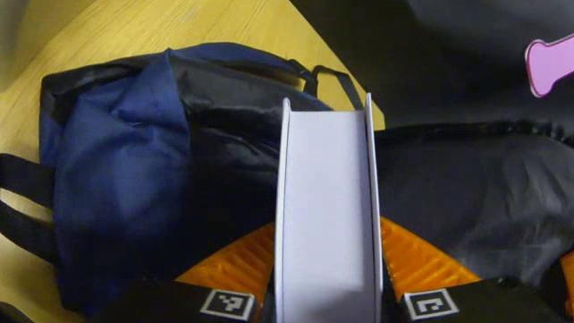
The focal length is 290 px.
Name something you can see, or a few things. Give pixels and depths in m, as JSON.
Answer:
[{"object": "white book", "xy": [327, 181], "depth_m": 0.127}, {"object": "schoolbag", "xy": [122, 164], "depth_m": 0.148}, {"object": "wooden table", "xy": [157, 3], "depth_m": 0.211}]

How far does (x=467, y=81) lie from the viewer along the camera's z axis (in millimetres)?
460

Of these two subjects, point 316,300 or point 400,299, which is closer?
point 400,299

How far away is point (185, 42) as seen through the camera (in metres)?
0.24

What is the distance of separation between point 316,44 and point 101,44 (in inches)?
15.07

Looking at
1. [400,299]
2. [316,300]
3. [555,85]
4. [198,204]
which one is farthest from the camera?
[555,85]

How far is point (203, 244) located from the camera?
169 mm

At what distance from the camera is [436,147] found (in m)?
0.16

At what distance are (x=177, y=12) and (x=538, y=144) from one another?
330mm

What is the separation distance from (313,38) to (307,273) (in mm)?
454

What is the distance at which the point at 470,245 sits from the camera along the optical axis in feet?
0.44

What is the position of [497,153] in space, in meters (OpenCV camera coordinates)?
(0.124, 0.001, 0.136)

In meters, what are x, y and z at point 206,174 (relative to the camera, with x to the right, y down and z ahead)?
(-0.056, 0.012, 0.193)

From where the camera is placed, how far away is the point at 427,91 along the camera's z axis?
0.52 metres

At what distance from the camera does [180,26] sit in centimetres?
23.5

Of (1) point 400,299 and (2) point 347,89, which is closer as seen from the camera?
(1) point 400,299

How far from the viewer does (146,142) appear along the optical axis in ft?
0.53

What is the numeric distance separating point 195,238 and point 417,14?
18.17 inches
